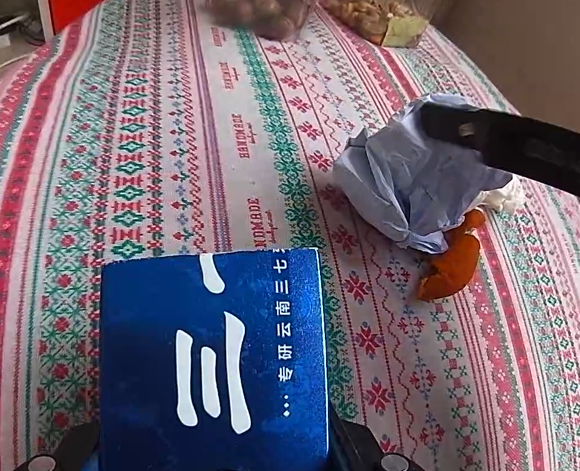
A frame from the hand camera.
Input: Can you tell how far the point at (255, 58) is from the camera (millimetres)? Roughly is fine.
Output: 292 mm
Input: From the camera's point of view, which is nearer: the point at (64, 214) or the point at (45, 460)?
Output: The point at (45, 460)
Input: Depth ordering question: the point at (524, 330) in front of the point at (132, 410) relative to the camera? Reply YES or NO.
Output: NO
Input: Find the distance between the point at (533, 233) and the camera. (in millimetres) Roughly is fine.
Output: 282 mm
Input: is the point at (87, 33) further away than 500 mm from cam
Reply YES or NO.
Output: NO
